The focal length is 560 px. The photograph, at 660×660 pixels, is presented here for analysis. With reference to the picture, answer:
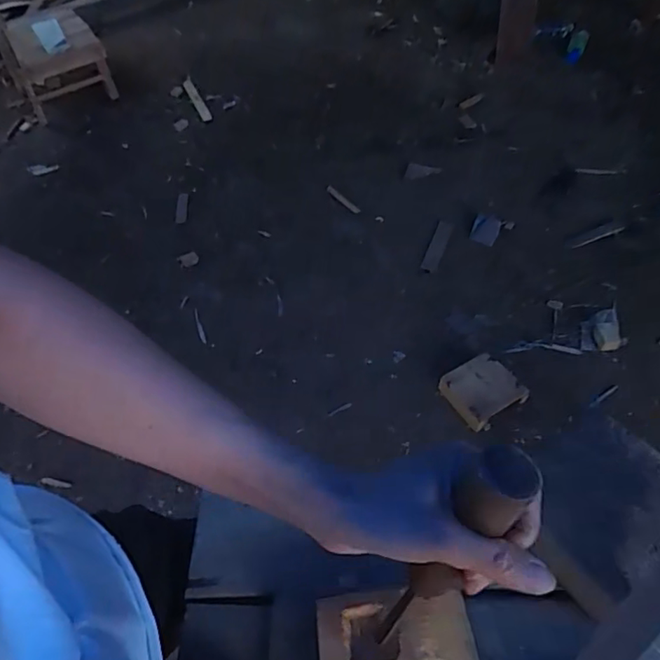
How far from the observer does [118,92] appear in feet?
7.192

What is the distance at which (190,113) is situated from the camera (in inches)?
86.67

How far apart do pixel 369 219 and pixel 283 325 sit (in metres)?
0.477

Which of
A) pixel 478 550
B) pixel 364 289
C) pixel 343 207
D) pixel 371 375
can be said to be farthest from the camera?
pixel 343 207

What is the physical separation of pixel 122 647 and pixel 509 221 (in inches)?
66.95

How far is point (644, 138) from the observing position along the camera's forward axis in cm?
197.0

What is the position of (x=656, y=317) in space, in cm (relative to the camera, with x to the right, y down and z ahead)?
(86.2, -3.4, 147.4)

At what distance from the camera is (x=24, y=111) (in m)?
2.198

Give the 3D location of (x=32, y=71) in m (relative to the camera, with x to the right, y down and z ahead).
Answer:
(-1.109, -0.965, 2.080)

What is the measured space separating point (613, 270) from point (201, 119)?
62.27 inches

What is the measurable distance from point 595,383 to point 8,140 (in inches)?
85.78

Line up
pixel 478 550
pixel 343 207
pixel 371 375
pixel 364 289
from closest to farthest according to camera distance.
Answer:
pixel 478 550, pixel 371 375, pixel 364 289, pixel 343 207

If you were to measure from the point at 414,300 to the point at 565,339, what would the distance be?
16.38 inches

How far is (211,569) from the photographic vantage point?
538mm

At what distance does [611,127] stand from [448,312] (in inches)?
42.28

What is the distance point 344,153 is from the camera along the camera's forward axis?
200.8 centimetres

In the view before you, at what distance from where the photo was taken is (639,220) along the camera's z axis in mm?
1778

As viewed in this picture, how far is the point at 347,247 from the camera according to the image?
1739 mm

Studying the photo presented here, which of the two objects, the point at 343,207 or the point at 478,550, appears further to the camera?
the point at 343,207

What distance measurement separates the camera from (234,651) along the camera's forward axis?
1.610ft

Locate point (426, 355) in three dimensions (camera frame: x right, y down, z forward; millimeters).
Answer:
(253, 67, 1467)

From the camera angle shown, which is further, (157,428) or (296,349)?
(296,349)
